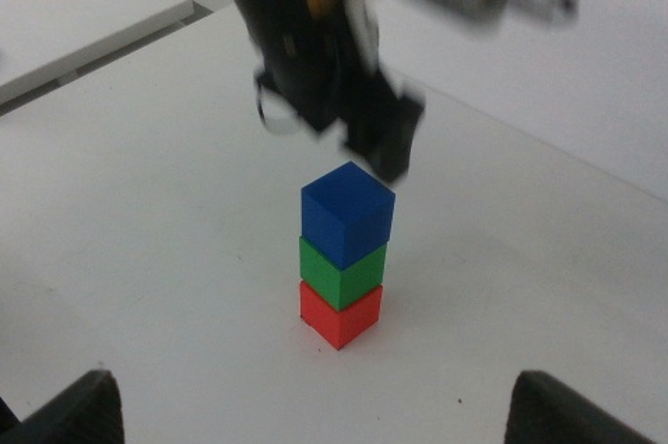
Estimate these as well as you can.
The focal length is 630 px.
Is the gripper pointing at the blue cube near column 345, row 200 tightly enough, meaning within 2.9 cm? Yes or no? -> no
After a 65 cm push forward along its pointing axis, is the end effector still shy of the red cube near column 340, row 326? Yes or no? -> no
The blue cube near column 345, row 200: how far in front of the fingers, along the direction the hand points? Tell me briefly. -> About 33.5 cm.
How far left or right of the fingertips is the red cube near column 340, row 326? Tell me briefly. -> Something like 4.2 cm to the right.
